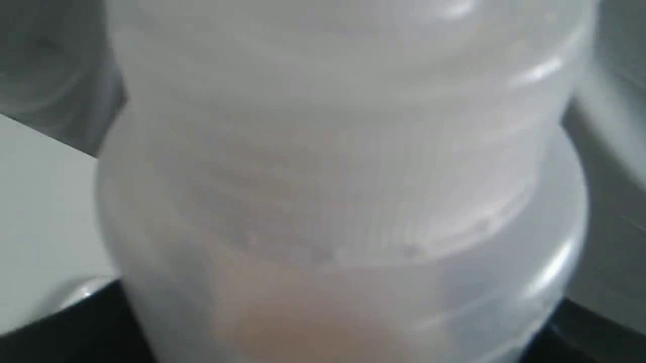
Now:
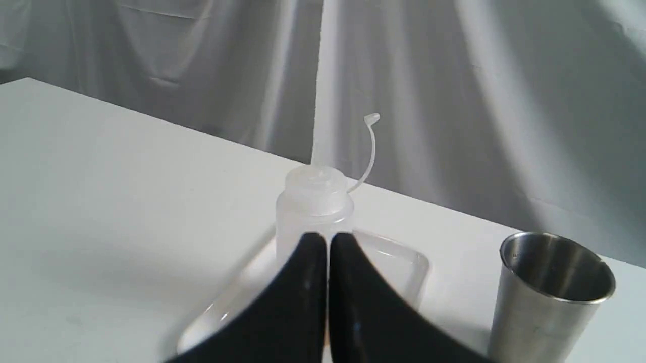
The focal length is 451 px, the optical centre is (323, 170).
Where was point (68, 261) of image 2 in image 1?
out of view
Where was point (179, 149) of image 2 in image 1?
out of view
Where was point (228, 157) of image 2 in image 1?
[18, 147]
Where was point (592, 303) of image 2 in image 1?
out of view
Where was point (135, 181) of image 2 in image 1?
out of view
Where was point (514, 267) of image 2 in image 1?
out of view
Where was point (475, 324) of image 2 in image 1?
out of view
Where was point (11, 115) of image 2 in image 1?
out of view
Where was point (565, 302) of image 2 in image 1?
out of view
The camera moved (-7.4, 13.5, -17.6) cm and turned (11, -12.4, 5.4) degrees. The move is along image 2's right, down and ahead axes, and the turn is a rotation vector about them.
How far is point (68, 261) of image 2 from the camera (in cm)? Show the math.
Match in image 1: out of view, so can't triangulate
Depth by eye ≈ 52.1 cm
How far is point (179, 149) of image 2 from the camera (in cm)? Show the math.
Match in image 1: out of view, so can't triangulate
Depth by eye ≈ 78.6 cm
